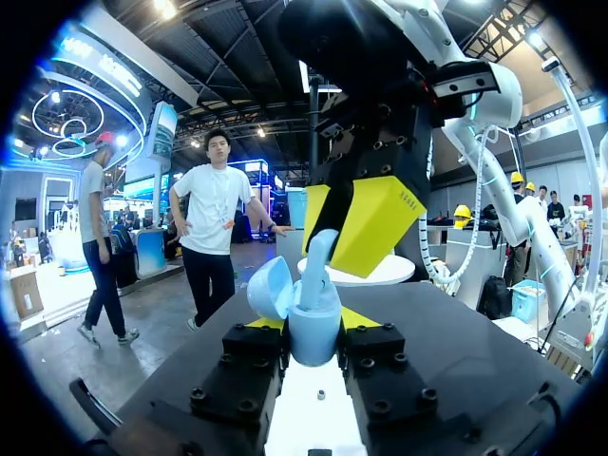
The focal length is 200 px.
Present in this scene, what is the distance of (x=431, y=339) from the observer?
11.86 inches

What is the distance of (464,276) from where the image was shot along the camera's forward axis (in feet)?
5.246

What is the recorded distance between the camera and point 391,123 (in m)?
0.081

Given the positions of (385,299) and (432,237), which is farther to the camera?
(432,237)

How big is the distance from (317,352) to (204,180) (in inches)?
48.18

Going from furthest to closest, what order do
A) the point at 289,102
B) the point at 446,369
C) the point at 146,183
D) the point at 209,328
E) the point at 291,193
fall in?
the point at 289,102 > the point at 146,183 > the point at 291,193 > the point at 209,328 > the point at 446,369

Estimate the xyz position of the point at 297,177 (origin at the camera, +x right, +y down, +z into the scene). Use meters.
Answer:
(-0.481, -1.735, 6.099)

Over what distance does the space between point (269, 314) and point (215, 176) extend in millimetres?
1208

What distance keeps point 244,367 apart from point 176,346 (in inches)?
65.18

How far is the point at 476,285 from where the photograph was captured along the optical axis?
4.636ft

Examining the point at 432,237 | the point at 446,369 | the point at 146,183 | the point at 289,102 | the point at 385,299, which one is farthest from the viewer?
the point at 289,102

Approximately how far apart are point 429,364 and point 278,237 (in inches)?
51.01

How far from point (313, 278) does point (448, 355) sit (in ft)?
1.132

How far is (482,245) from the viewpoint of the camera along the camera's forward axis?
143.4 centimetres

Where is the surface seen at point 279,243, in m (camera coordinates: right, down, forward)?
(-0.241, 0.080, 1.434)

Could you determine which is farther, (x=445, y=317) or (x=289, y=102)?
(x=289, y=102)

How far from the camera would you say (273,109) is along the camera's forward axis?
15.732 feet

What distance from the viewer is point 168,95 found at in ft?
7.386

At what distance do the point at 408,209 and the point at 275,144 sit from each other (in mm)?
6521

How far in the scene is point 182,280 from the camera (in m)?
2.603

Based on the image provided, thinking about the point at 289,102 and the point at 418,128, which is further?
the point at 289,102

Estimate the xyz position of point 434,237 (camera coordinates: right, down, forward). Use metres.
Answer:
(1.685, 0.075, 2.416)

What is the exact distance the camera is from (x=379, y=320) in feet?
1.365
